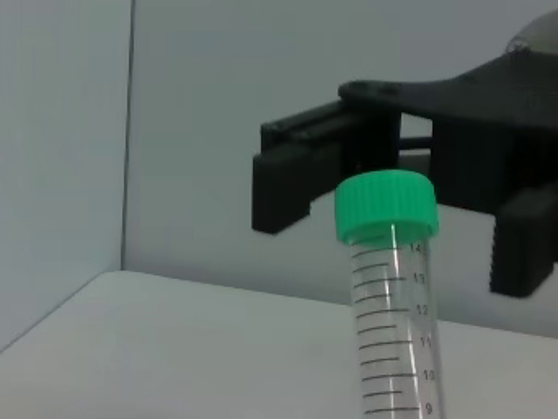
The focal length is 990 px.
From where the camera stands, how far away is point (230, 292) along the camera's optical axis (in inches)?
32.53

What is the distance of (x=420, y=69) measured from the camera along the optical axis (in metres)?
0.799

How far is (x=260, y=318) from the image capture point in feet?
2.548

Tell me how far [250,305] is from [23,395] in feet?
0.775

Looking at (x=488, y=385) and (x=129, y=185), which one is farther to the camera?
(x=129, y=185)

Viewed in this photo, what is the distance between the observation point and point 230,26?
82.5cm

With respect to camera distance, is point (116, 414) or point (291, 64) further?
point (291, 64)

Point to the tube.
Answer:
[397,374]

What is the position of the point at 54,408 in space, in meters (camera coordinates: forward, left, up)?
(0.596, 0.135, -0.120)

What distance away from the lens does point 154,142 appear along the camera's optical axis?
0.864 metres

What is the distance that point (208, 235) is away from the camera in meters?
0.872

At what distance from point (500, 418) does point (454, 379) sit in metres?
0.057

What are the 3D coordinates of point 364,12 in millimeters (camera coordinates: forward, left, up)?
(798, -68, 158)

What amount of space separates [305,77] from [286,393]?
0.285 meters

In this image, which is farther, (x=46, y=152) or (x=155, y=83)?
(x=155, y=83)

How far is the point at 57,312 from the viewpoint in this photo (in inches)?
29.43

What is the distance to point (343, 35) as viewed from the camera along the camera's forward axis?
0.806 m

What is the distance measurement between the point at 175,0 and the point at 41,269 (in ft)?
0.865
